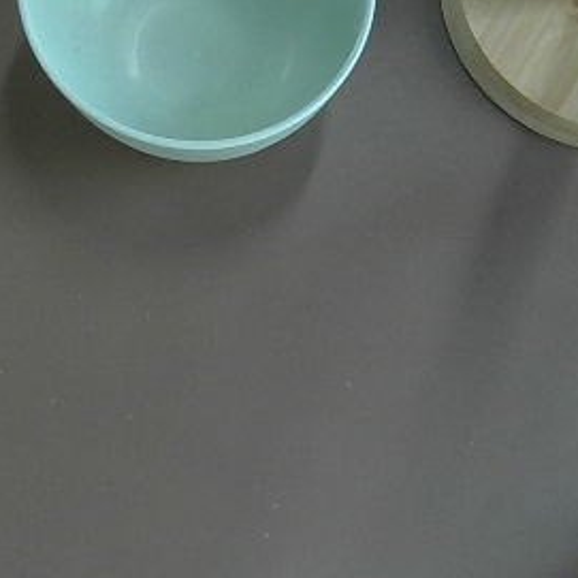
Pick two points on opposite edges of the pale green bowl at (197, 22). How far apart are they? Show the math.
True size ~ 12.8 cm
Edges: (24, 27), (367, 27)
Size in the image = 367 - 24 = 343 px
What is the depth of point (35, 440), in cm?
39.7
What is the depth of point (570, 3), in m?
0.423
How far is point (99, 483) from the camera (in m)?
0.395
